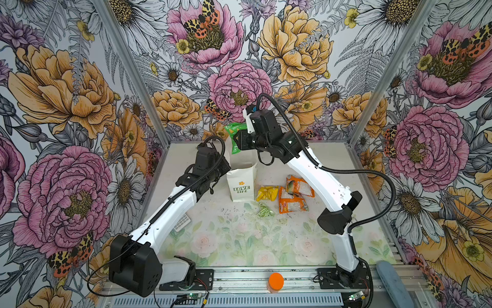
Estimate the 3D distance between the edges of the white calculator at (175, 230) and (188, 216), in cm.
7.9
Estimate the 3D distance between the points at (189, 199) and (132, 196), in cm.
55.8
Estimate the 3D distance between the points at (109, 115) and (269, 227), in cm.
81.8
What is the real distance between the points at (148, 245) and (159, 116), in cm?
88.9
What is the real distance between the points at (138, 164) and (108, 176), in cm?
21.3
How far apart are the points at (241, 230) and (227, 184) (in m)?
0.224
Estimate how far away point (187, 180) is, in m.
0.590
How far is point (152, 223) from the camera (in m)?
0.453
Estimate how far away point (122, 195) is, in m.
0.852
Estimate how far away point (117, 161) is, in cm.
82.0
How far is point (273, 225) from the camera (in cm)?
89.8
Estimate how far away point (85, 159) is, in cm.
66.4
